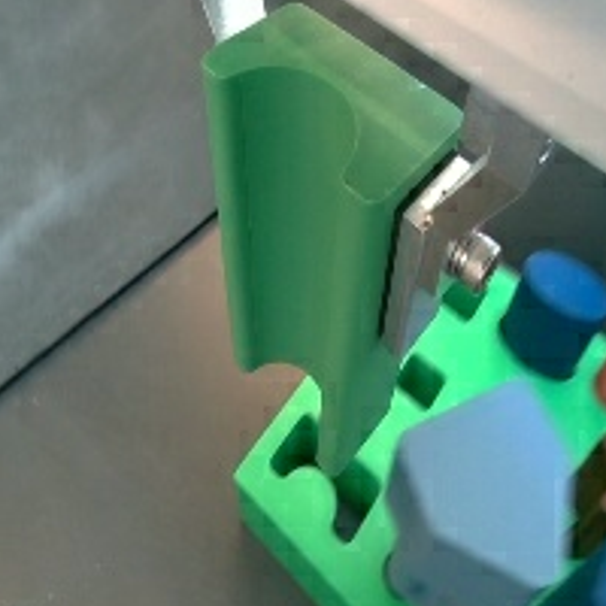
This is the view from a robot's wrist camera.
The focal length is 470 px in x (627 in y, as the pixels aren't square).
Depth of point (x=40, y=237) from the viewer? 391 millimeters
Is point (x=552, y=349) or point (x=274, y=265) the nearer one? point (x=274, y=265)
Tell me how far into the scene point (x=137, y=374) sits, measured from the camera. 381 millimeters
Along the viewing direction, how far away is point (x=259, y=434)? 355 millimeters
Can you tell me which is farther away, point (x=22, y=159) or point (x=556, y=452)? point (x=22, y=159)
